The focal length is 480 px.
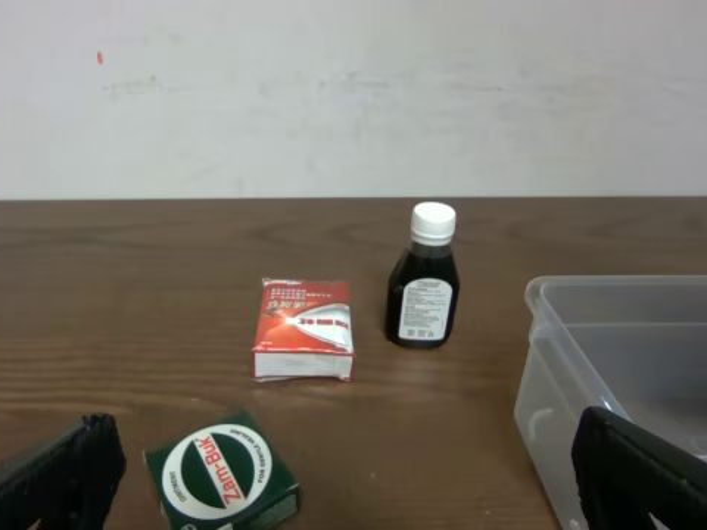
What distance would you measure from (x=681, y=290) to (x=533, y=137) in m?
0.38

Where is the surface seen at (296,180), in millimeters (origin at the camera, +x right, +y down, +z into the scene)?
(-71, -105, 596)

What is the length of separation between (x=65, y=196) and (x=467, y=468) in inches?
21.64

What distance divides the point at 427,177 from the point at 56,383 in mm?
463

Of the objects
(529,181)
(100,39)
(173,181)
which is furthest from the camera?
(529,181)

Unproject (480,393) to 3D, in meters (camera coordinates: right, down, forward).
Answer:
(0.089, 0.090, 0.337)

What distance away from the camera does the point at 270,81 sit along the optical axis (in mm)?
533

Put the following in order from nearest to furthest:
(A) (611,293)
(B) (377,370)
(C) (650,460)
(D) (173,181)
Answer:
1. (C) (650,460)
2. (A) (611,293)
3. (B) (377,370)
4. (D) (173,181)

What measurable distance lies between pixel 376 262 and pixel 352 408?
192 millimetres

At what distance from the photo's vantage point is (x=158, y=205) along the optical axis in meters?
0.57

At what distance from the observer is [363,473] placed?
0.28 metres

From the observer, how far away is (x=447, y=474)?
281mm

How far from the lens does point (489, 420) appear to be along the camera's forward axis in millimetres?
318

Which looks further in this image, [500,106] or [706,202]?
[706,202]

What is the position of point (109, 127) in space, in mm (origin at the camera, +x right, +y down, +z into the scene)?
(-280, -158, 537)

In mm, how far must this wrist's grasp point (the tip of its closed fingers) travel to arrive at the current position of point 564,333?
179

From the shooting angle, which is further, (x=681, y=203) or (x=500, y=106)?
(x=681, y=203)

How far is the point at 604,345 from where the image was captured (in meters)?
0.30

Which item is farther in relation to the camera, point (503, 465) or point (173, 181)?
point (173, 181)

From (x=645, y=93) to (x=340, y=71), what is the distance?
1.233 ft

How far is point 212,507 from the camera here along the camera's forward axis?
0.23 metres

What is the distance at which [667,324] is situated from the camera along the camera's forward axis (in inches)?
11.48

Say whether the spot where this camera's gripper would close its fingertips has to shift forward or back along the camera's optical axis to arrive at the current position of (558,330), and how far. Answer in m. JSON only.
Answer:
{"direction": "forward", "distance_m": 0.148}

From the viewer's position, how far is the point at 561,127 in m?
0.60

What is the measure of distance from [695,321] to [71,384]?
40.4 centimetres

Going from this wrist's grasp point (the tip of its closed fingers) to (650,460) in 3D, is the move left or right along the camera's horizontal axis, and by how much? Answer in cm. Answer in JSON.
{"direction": "right", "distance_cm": 4.7}

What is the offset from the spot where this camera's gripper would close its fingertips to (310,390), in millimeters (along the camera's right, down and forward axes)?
(-26, 53, 235)
